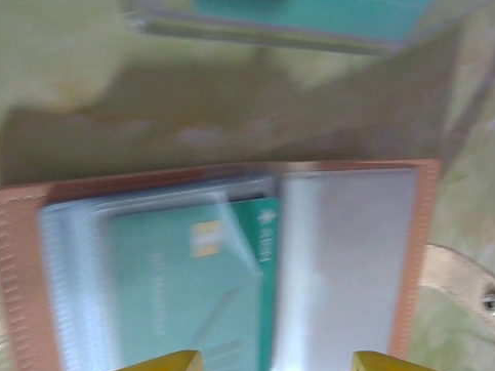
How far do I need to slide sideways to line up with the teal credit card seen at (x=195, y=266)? Left 1.0 in.
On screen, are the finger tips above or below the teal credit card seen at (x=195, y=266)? Below.
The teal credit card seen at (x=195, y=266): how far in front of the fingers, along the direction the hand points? 1.2 in.
